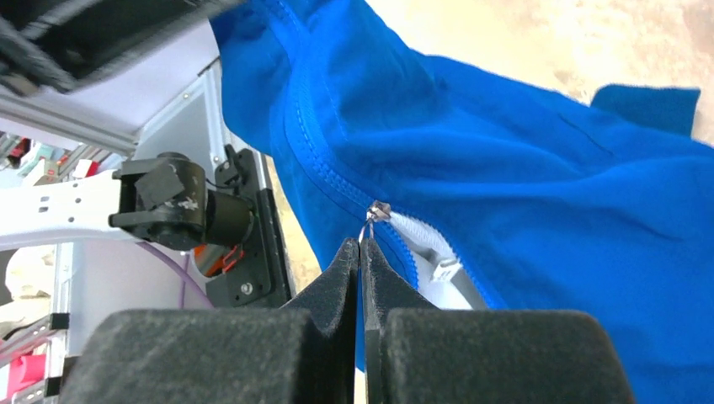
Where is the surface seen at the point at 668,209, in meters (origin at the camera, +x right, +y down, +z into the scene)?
(0.168, 0.000, 0.199)

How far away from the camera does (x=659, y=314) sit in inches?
7.38

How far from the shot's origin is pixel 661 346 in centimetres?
18.5

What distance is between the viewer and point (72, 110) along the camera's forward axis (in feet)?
1.948

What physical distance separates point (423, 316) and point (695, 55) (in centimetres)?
34.7

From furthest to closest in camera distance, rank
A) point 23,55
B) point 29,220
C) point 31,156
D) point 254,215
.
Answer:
point 31,156, point 254,215, point 29,220, point 23,55

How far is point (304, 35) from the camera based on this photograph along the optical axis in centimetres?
15.2

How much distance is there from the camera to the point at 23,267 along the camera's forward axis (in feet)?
3.166

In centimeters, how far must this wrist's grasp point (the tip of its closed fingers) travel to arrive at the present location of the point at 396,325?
11.5

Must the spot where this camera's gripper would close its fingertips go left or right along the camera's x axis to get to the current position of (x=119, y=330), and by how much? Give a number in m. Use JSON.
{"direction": "left", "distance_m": 0.021}

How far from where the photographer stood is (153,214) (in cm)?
33.7

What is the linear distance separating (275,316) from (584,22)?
37.4 centimetres

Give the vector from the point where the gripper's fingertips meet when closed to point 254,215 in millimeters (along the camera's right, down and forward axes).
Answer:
(-132, -6, 299)

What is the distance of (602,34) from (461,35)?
0.404 ft

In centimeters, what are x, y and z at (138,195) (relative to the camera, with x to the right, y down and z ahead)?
(-21.7, -1.2, 34.9)

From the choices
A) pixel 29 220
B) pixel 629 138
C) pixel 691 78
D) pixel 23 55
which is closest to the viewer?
pixel 23 55

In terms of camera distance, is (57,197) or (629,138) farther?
(57,197)

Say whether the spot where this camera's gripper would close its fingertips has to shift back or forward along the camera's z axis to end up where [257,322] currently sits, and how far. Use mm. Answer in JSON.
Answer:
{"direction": "back", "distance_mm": 116}

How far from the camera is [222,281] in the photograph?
46.3cm

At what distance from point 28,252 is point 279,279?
3.196ft

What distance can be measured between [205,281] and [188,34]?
357 mm

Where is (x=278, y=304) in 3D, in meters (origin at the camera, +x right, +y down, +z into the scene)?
(-0.096, 0.107, 0.409)

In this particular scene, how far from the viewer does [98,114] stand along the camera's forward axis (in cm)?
61.6

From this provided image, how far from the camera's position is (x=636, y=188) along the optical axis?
0.657 feet

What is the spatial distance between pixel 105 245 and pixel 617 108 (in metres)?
0.773

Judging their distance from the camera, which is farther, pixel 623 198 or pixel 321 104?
pixel 623 198

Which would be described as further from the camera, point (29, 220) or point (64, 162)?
point (64, 162)
